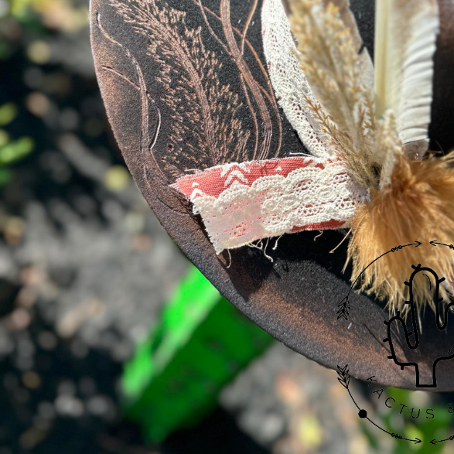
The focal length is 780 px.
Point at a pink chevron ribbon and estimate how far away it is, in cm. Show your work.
Position in the image: (270, 198)
Opposite edges: (172, 187), (364, 192)
Size in pixels = sqrt((364 - 172)^2 + (192 - 187)^2) = 192 px
True size: about 9.9 cm
Distance from the camera = focal length * true size / size in pixels = 780 * 9.9 / 192 = 40.2 cm
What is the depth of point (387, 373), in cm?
42.1
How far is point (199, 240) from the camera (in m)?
0.403
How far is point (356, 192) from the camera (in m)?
0.403
